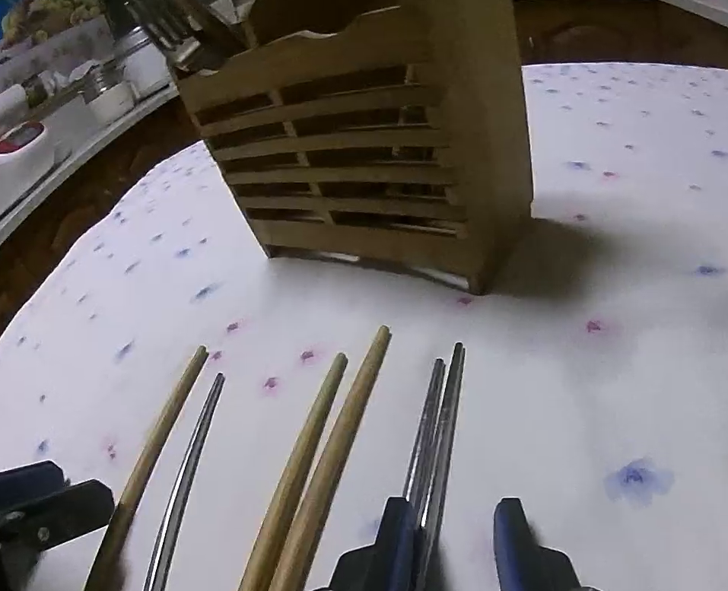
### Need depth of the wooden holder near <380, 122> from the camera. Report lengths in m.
0.163 meters.

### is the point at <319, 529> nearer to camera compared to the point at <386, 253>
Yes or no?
Yes.

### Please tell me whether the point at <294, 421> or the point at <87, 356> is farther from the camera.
The point at <87, 356>.

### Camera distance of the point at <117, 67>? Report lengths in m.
1.417 meters.

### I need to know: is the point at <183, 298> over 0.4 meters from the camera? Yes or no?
No.

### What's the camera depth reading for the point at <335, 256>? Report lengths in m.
0.244 meters.

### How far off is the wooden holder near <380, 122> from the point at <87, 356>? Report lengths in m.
0.239 meters.

